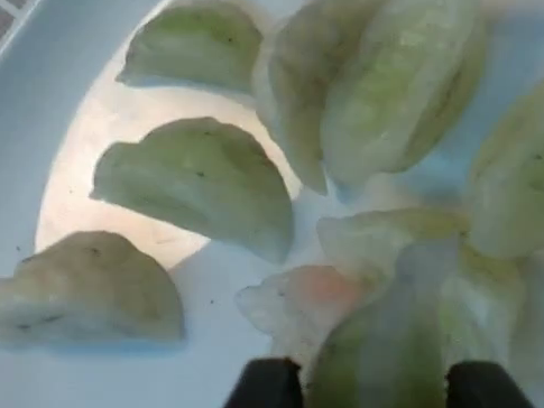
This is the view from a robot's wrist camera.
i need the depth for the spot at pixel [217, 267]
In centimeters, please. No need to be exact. 29 centimeters
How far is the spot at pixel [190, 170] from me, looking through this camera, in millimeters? 274 millimeters
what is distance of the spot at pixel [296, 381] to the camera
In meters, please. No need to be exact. 0.11 meters
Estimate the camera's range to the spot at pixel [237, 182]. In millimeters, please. 276 millimeters
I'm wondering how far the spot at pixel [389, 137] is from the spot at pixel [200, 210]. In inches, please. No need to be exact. 2 inches
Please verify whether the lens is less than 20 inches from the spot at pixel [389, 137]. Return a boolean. True
